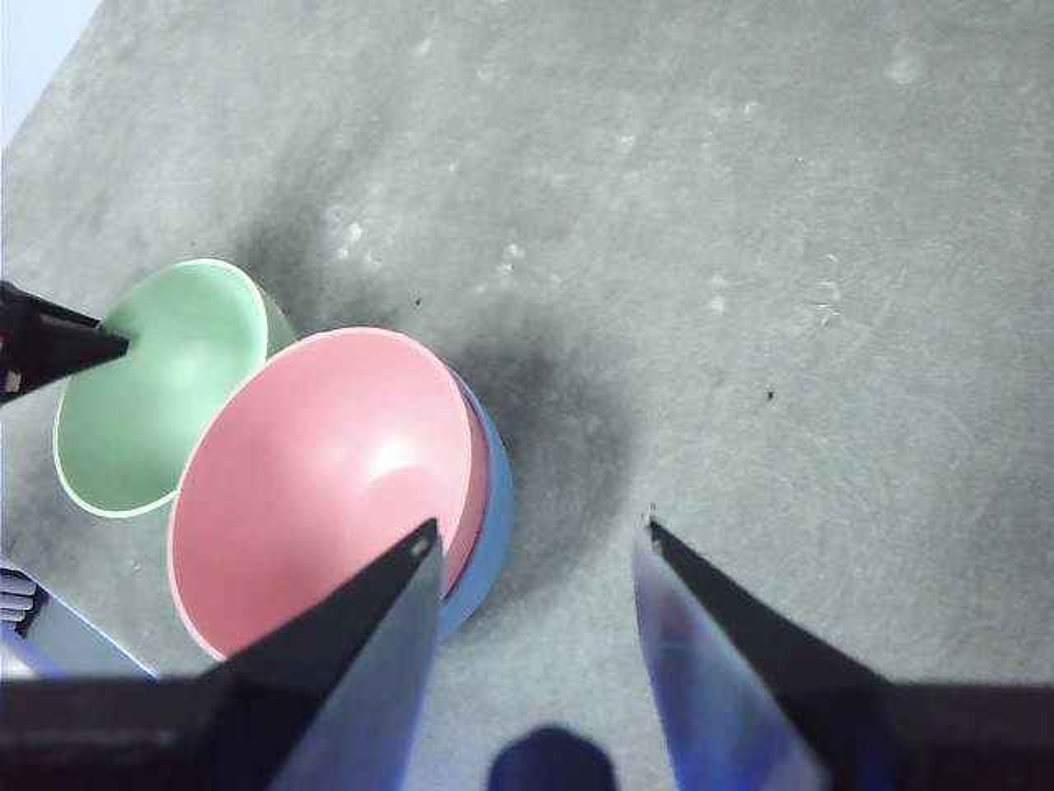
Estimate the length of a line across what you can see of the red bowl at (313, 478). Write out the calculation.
Actual size ≈ 14.4 cm
Edges: (170, 524), (483, 433)
Size in the image = √((483 - 170)² + (524 - 433)²) = 326 px
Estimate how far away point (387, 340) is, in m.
0.326
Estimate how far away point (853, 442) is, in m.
0.323
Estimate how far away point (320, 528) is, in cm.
38.4
